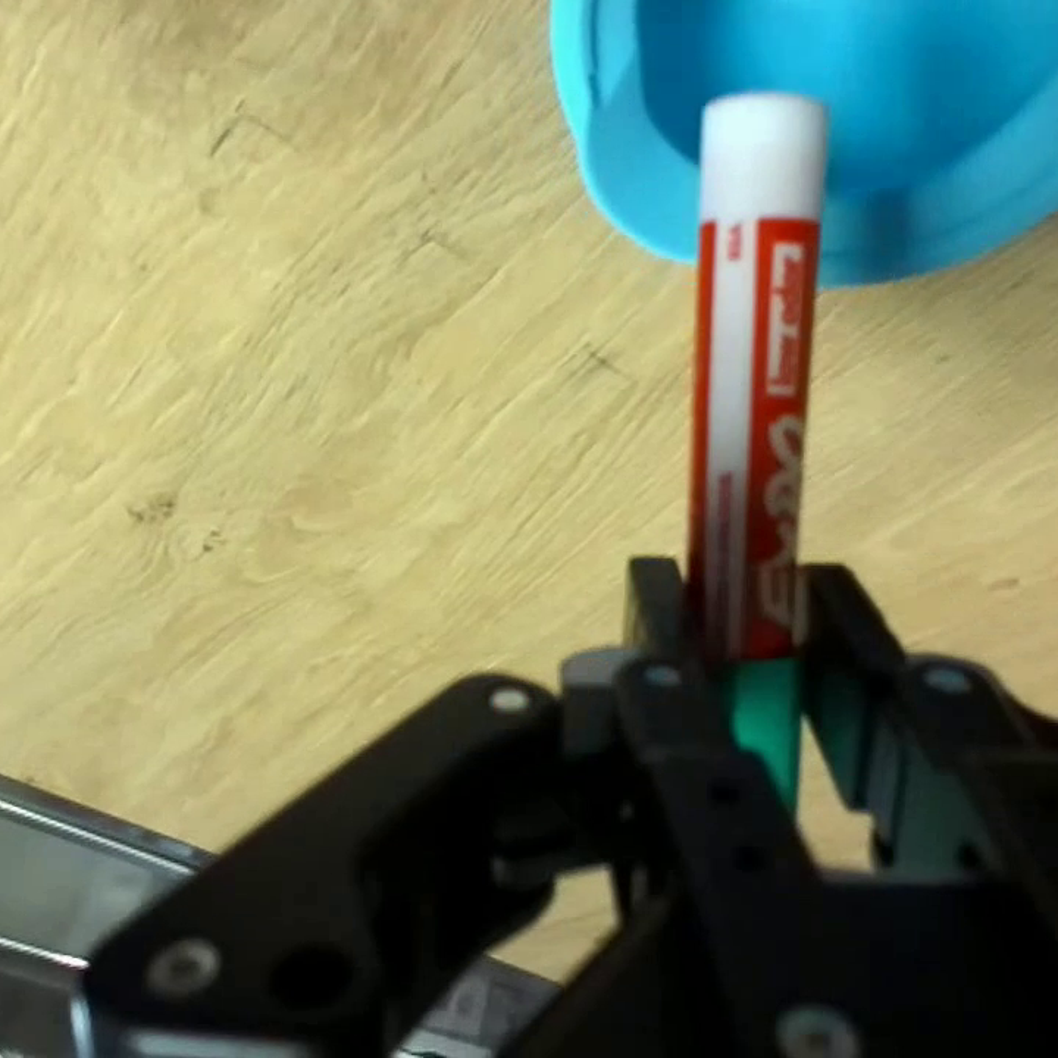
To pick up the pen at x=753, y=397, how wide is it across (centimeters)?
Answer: 1.6 centimeters.
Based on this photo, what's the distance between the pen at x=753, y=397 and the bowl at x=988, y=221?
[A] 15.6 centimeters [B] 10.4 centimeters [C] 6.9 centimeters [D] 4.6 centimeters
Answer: [C]
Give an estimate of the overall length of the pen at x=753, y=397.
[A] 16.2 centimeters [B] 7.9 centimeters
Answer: [B]
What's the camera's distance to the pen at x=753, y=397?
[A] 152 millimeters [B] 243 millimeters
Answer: [A]
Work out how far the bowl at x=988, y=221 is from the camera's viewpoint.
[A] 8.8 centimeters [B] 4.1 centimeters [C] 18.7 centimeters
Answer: [C]
